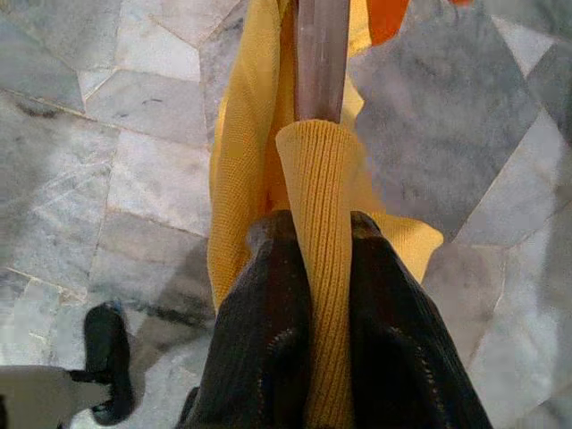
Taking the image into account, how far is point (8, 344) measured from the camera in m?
0.624

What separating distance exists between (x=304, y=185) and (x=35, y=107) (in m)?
0.815

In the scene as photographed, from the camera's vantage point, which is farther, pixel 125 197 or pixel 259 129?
pixel 125 197

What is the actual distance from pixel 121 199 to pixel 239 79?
61.6 cm

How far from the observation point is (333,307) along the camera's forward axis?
0.199ft

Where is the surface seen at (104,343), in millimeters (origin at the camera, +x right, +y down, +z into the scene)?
(-307, 224, 600)

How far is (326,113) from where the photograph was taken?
94mm

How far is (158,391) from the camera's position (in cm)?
61.9

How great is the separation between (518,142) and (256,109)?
29.78 inches

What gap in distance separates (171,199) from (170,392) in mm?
339

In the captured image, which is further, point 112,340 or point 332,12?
point 112,340

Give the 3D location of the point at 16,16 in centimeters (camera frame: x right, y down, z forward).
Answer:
(-54.2, -38.9, 72.2)

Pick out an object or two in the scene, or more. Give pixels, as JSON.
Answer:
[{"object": "hanger", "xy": [320, 54]}]

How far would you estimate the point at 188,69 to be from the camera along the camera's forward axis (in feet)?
2.307

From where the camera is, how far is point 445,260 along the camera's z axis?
0.674m

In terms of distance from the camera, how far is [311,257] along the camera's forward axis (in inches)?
2.51

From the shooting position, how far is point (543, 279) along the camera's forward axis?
26.54 inches
